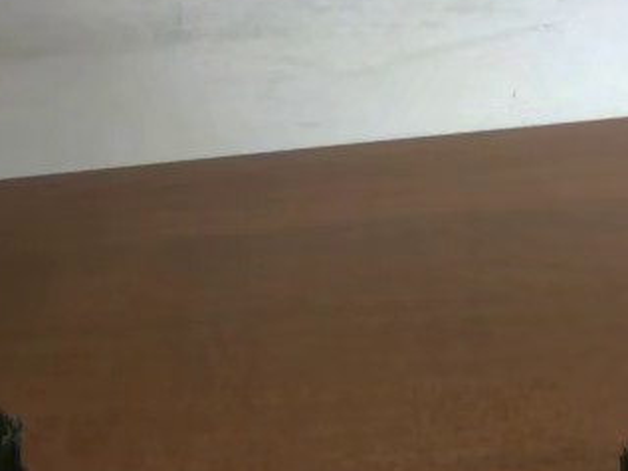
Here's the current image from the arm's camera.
Query: the depth at the surface at (14, 282)?
A) 49 centimetres
B) 89 centimetres
Result: A)
Query: the depth at the surface at (201, 22)?
A) 36 centimetres
B) 57 centimetres
Result: B)
Query: the depth at the surface at (28, 408)?
A) 25 centimetres
B) 36 centimetres
Result: B)
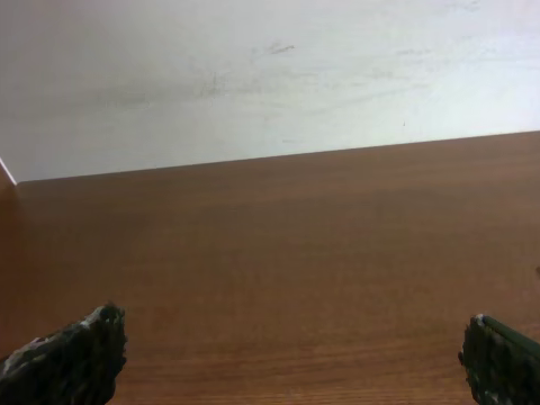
Query: the depth at the surface at (101, 358)?
A) 18 centimetres
B) 9 centimetres
Result: B)
Query: the depth at the surface at (142, 123)?
A) 62 centimetres
B) 205 centimetres
C) 113 centimetres
Result: A)
Query: the depth at the surface at (390, 32)?
A) 51 centimetres
B) 24 centimetres
C) 11 centimetres
D) 110 centimetres
Result: A)
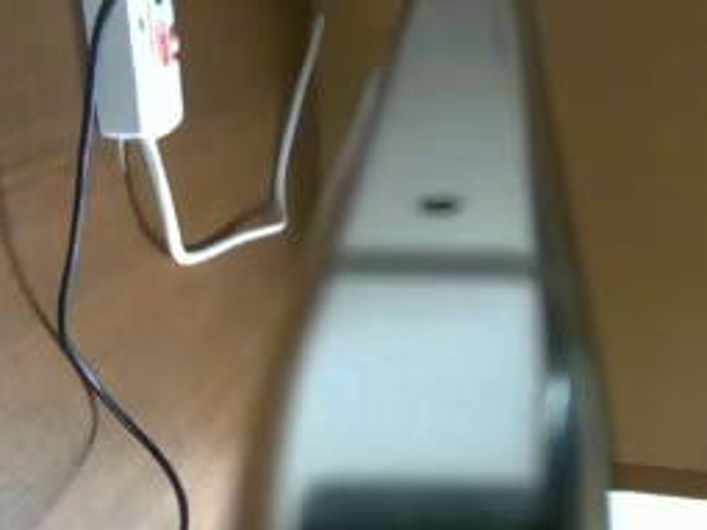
Query: the depth at the surface at (214, 412)?
A) 65 centimetres
B) 8 centimetres
C) 17 centimetres
D) 33 centimetres
Result: A)
Query: the depth at the surface at (220, 145)?
A) 603 centimetres
B) 65 centimetres
C) 137 centimetres
D) 288 centimetres
Result: B)
Query: the depth at the surface at (652, 453)?
A) 61 centimetres
B) 88 centimetres
C) 184 centimetres
D) 127 centimetres
Result: B)
